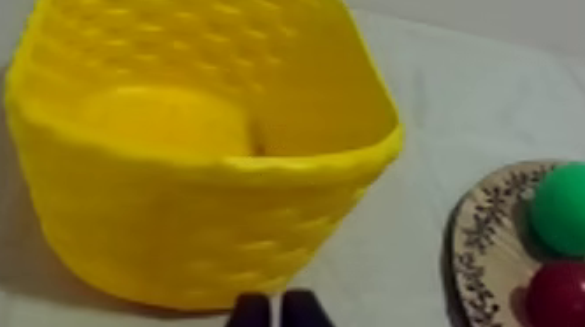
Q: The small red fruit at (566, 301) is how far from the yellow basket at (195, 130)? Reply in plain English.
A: Around 10.7 inches.
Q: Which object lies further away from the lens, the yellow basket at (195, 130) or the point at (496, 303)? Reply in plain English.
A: The yellow basket, it's more distant.
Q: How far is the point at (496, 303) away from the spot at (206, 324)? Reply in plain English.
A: It's about 7.1 inches.
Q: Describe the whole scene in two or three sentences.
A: A yellow basket with a textured surface sits on a light-coloured surface. To its right, partly cut off by the edge of the photo, is a cream plate with a dark leafy pattern on its rim, holding a rounded green object and a rounded dark red one. The dark tips of a gripper show at the bottom.
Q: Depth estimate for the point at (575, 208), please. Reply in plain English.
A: 17.0 inches, roughly.
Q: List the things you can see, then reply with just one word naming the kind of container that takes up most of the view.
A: Basket
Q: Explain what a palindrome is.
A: A palindrome is a word or phrase that reads the same forwards and backwards, such as "level".
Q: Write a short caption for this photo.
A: A bright yellow basket stands on a pale surface beside a patterned plate holding a green and a red object.
